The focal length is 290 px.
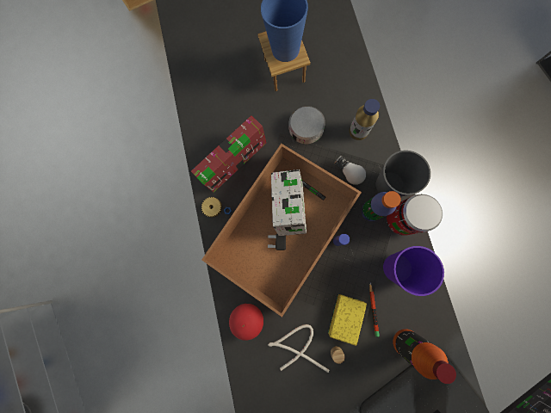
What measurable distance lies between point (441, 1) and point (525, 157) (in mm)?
1021

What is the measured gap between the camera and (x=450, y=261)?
1462 millimetres

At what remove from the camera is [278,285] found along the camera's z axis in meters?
0.65

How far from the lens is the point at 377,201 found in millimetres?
559

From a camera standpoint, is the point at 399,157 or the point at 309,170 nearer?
the point at 399,157

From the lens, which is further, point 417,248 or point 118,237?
point 118,237

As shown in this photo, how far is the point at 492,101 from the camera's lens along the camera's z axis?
5.206ft

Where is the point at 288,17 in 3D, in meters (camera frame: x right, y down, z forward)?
(0.028, -0.400, 0.615)

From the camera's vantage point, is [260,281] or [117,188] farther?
[117,188]

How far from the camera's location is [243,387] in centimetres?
62.7

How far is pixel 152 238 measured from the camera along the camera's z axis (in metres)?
1.57

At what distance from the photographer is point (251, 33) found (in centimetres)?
76.9

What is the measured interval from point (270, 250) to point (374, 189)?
280 mm

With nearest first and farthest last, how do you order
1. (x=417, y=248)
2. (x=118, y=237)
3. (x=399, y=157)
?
(x=417, y=248)
(x=399, y=157)
(x=118, y=237)

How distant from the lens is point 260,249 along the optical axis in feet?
2.20

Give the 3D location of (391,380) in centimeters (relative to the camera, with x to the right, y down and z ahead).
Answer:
(24.2, 36.4, 60.7)

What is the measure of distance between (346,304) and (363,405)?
208mm

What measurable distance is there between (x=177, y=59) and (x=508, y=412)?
101.1 centimetres

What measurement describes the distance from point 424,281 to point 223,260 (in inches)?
16.83

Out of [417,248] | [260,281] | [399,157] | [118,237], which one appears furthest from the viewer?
[118,237]

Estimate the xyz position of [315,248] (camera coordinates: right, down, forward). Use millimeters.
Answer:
(91, 95, 662)

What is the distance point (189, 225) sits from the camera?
1.57 meters

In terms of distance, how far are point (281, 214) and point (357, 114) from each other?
271 millimetres
